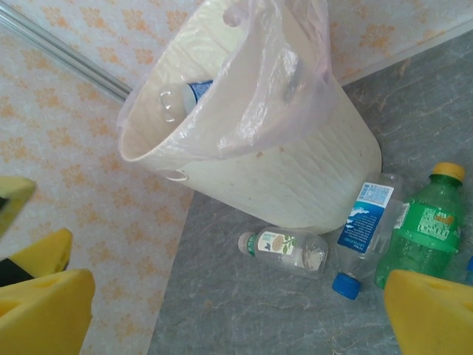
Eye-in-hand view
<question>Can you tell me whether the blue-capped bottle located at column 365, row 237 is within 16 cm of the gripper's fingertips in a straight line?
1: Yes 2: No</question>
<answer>2: No</answer>
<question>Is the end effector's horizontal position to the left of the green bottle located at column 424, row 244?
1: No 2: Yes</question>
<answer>2: Yes</answer>
